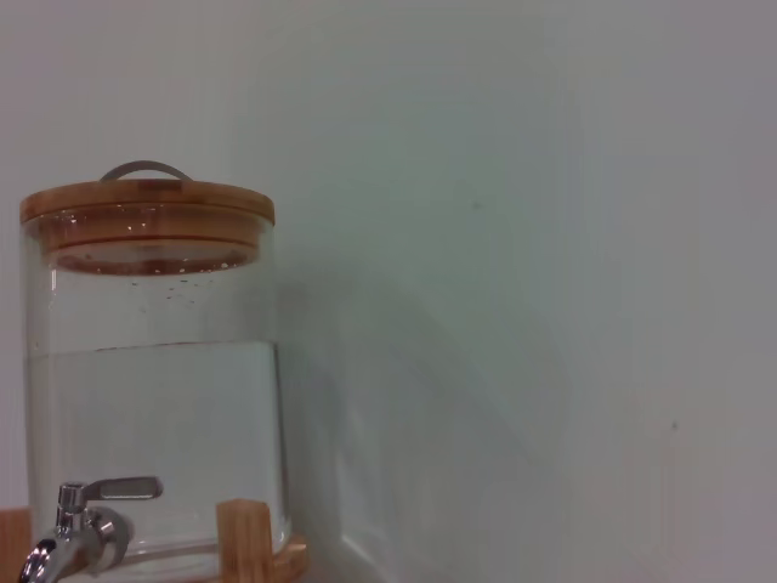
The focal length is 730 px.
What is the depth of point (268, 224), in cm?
47.3
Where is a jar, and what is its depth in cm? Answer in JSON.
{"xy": [149, 286], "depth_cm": 41.6}
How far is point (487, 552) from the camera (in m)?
0.479
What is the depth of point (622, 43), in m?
0.438
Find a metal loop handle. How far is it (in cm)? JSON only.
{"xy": [141, 164], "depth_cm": 64.8}
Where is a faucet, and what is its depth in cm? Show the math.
Location: (90, 537)
Opposite edges: (57, 516), (126, 547)
Apparent size = √((126 − 57)² + (547 − 516)²) = 76 px
True size ≈ 4.2 cm
Depth = focal length × true size / apparent size = 730 × 4.2 / 76 = 40.3 cm
